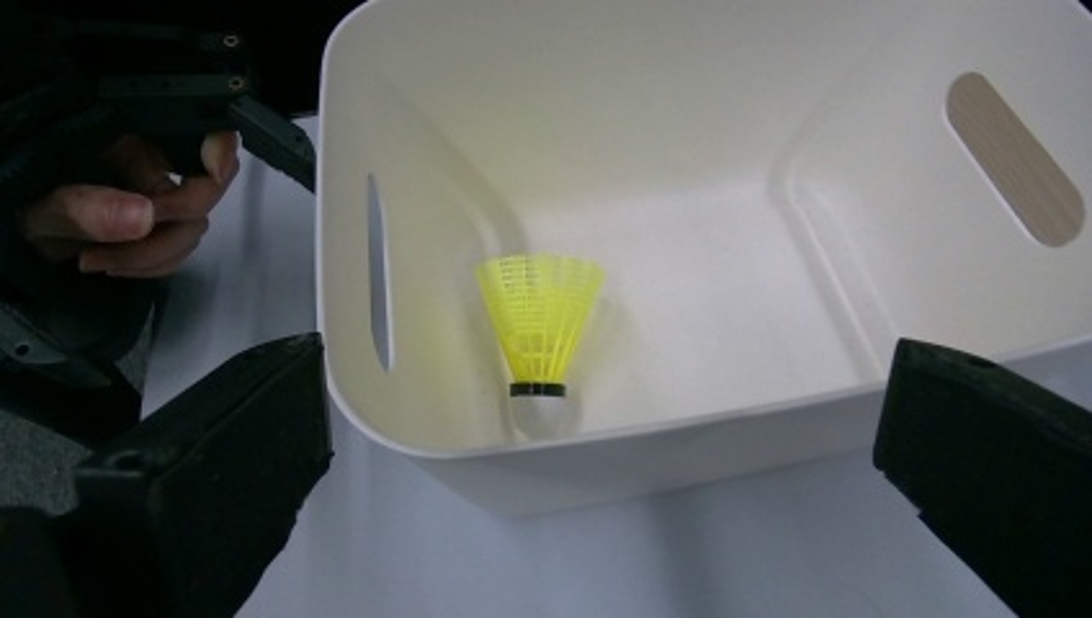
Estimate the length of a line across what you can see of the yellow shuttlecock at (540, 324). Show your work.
Physical size ≈ 6.3 cm
Edges: (540, 256), (540, 395)
Size in pixels = 395 - 256 = 139 px
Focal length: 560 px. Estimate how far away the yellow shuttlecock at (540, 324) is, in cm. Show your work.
Depth = focal length * physical size / size in pixels = 560 * 6.3 / 139 = 25.4 cm
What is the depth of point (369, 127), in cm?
22.2
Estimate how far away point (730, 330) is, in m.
0.297
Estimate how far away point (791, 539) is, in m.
0.250
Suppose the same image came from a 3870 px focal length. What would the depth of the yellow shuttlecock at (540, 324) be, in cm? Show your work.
Depth = focal length * physical size / size in pixels = 3870 * 6.3 / 139 = 175.4 cm
